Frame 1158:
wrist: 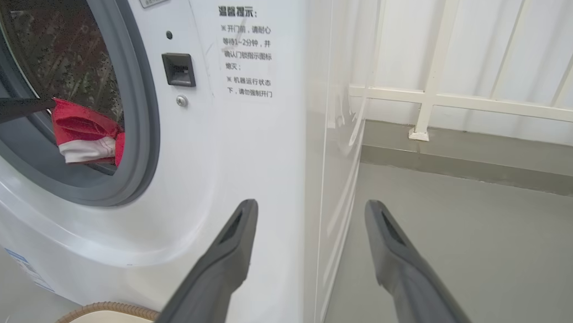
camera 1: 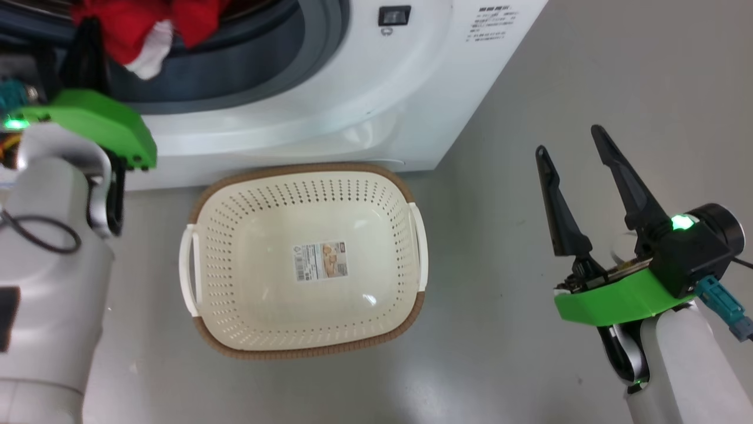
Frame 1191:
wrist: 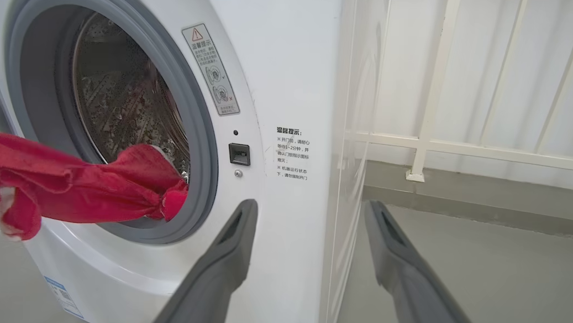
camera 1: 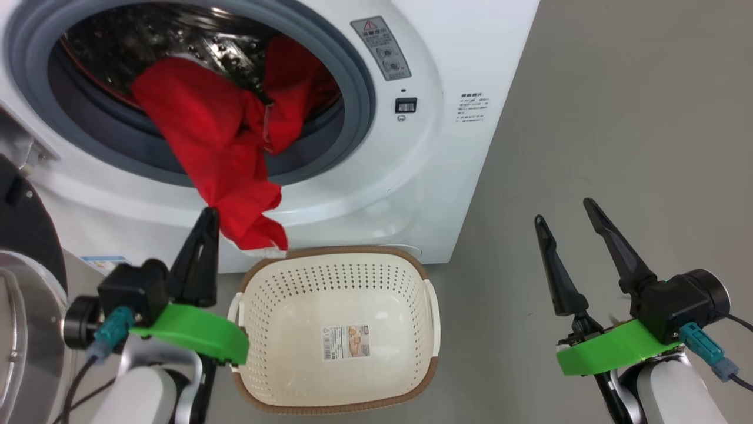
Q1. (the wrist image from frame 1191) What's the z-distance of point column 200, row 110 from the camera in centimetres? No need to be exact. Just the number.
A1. 27

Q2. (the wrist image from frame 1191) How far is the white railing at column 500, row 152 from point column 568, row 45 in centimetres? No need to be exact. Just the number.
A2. 40

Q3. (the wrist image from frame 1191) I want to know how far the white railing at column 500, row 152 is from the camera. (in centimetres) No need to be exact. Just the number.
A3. 89

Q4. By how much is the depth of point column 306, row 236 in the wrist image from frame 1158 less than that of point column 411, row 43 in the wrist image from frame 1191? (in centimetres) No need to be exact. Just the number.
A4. 72

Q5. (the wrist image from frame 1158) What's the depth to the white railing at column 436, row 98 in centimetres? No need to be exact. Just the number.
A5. 87

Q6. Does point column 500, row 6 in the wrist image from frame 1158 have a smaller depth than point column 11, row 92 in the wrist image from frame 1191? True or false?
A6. False

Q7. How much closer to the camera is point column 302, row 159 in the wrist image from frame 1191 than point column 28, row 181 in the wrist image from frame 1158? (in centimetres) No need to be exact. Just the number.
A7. 13

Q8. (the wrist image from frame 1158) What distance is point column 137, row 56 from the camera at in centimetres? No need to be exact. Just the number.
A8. 20

